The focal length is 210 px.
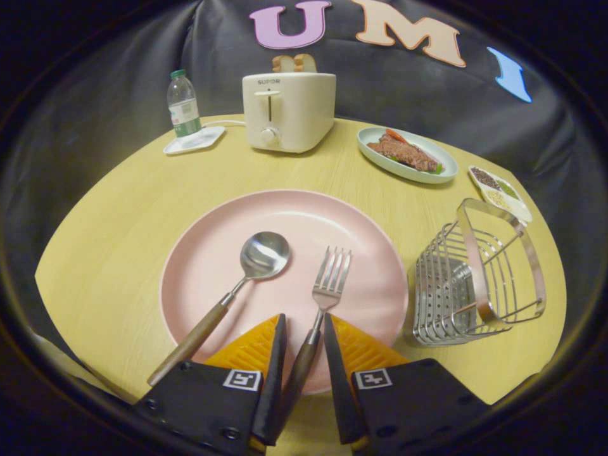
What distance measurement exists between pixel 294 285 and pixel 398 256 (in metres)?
0.096

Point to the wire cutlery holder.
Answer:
(472, 279)

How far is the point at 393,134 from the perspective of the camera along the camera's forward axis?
0.347 m

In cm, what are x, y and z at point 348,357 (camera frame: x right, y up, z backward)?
(2.1, -7.3, -8.2)

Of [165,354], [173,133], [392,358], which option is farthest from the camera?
[173,133]

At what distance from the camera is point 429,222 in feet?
0.766

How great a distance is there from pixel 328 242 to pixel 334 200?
0.050 meters

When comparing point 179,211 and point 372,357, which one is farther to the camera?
point 179,211

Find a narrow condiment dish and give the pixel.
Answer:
[500,192]

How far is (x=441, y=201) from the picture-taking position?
26.3 cm

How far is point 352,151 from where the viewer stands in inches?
13.87

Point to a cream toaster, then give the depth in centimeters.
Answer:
[287,111], 26.4 centimeters

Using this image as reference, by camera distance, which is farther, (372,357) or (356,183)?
(356,183)

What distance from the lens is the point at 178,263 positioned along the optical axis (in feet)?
0.558

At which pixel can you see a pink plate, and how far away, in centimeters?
(304, 211), 22.6 centimeters

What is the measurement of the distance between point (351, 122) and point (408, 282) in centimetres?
48.5

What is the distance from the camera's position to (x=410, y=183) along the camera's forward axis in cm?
28.8

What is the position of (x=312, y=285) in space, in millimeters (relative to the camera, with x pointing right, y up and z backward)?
(7, -58, -178)

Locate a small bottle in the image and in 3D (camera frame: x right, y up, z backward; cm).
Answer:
[182, 104], at (-25.2, 29.6, -29.7)

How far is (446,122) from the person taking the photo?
0.443m

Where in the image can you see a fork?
(332, 279)

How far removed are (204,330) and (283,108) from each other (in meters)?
0.323

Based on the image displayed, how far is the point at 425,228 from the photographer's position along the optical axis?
0.227 metres
